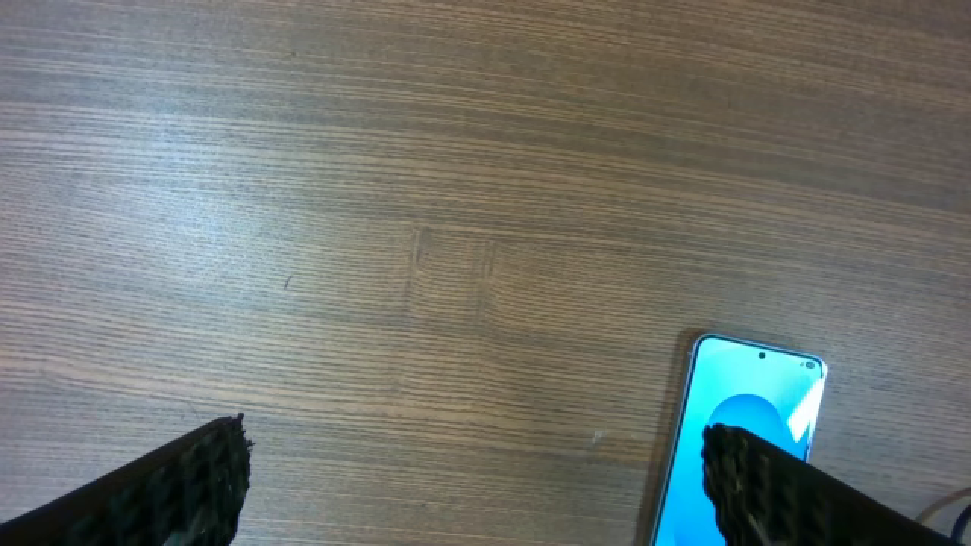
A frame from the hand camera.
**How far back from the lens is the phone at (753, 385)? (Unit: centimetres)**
24.8 centimeters

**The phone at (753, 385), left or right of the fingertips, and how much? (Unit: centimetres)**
right 13.6 centimeters

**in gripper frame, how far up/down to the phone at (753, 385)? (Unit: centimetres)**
down 8.7 centimeters

